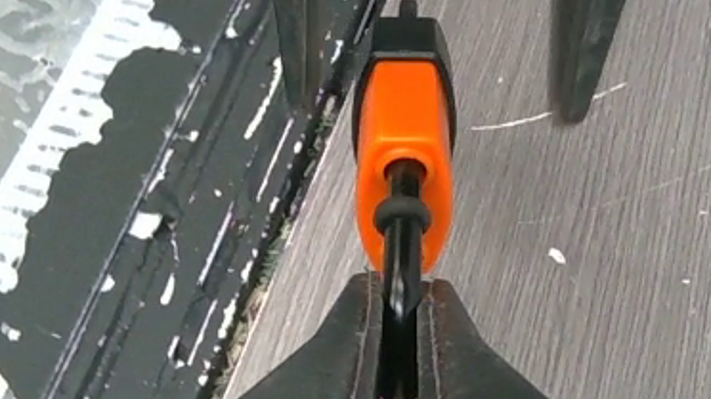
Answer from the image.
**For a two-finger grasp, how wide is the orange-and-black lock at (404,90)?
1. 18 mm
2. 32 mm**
1

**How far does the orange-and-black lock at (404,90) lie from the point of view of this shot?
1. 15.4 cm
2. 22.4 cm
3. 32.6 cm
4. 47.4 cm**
1

